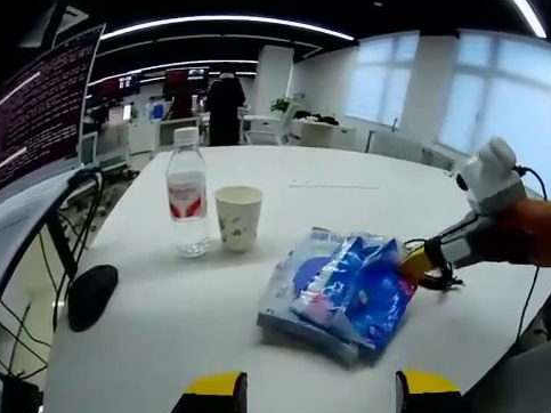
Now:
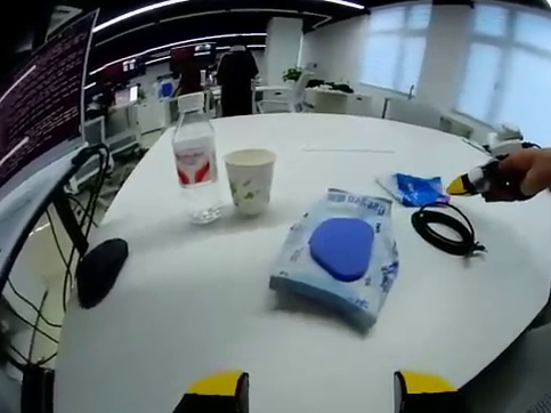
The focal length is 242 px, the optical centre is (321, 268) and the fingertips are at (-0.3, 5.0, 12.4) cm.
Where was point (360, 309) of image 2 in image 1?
[343, 345]
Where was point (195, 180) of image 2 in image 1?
[186, 215]
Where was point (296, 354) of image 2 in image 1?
[283, 387]
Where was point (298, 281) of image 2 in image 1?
[284, 319]
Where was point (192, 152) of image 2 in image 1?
[185, 187]
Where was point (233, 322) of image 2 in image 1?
[222, 355]
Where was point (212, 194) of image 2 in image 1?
[202, 229]
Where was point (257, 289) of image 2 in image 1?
[244, 324]
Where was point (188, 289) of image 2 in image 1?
[178, 321]
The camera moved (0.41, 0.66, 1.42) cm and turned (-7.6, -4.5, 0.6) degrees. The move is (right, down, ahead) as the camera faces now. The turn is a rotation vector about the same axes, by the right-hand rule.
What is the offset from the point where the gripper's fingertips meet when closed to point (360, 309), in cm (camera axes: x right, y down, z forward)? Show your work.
In image 1: (343, 345)
Lens distortion: small
Without the rotation = (343, 345) rotated by (7.6, 4.5, -0.6) degrees = (362, 311)
Parallax in x = 362 − 360 = 2 px, too small to triangulate
Estimated depth ≈ 20.7 cm
Right of the camera = (x − centre x) × depth ÷ focal length = (360 − 321) × 20.7 ÷ 242 = 3.3 cm
Down from the camera = (y − centre y) × depth ÷ focal length = (309 − 268) × 20.7 ÷ 242 = 3.5 cm
Offset = (right, down, depth) − fingertips = (3.3, 3.5, 20.7) − (-0.3, 5.0, 12.4) = (3.6, -1.5, 8.3) cm
Between the fingers? no
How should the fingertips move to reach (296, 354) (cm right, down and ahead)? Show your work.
In image 1: (283, 387)
Lens distortion: too large to triangulate
Estimated depth ≈ 19.0 cm
Right of the camera ≈ -2.1 cm
Down from the camera ≈ 7.1 cm
Offset = (right, down, depth) − fingertips = (-2.1, 7.1, 19.0) − (-0.3, 5.0, 12.4) = (-1.8, 2.1, 6.6) cm
Between the fingers? no
